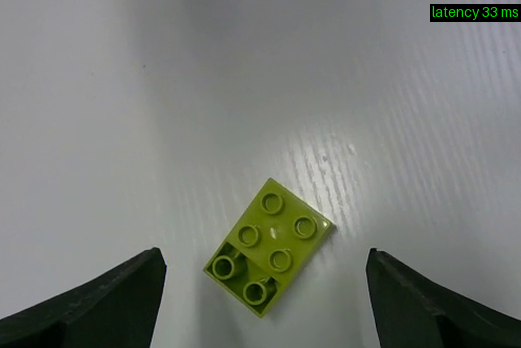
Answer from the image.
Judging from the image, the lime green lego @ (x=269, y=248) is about 4.8 cm long.
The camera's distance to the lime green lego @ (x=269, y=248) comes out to 16.7 cm.
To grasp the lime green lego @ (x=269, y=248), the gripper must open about 3.2 cm.
